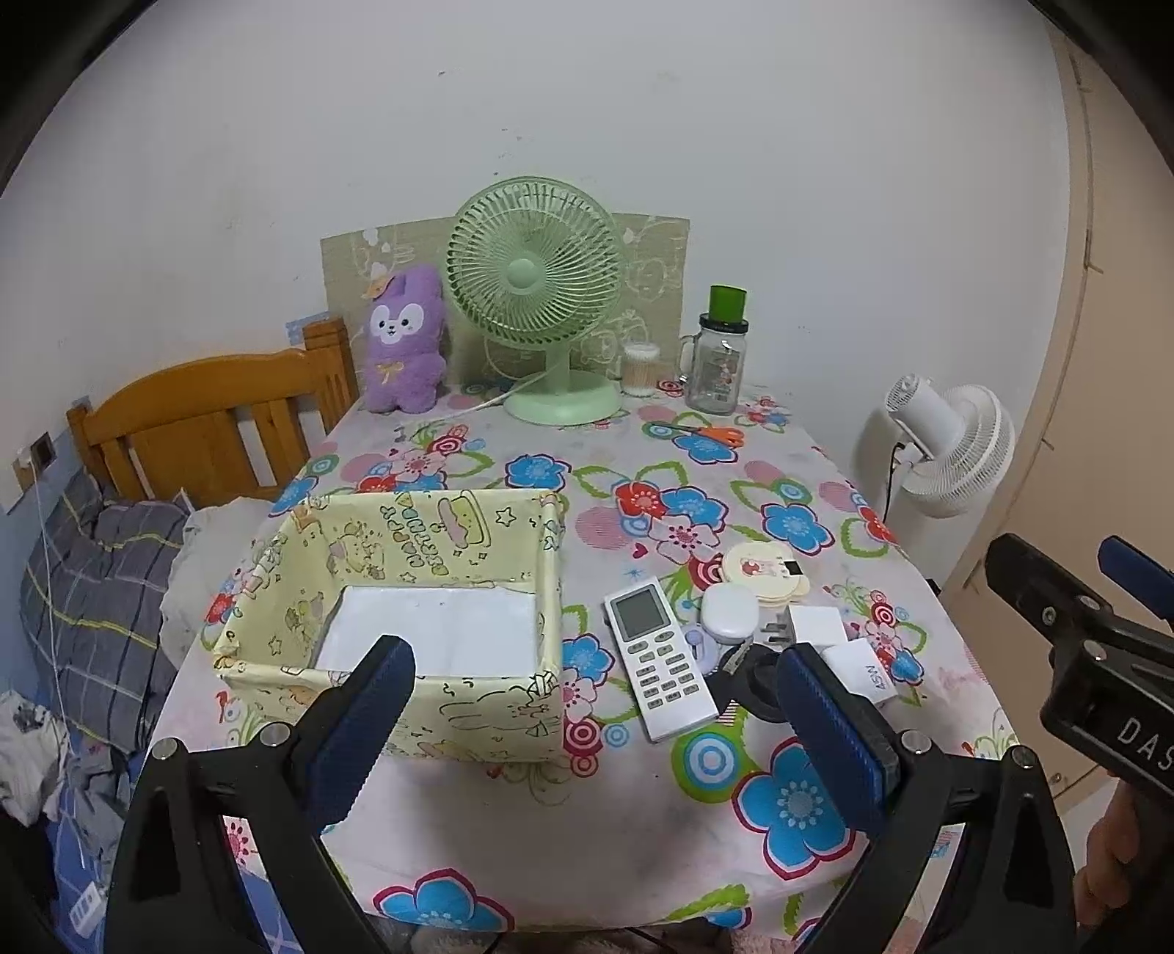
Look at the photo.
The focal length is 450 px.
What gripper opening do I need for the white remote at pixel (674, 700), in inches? 1.7
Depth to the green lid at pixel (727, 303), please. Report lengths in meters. 0.546
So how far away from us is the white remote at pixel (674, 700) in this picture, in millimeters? 256
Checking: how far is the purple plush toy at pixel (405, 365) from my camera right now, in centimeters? 58.8
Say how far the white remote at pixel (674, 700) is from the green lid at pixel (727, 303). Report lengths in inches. 20.1
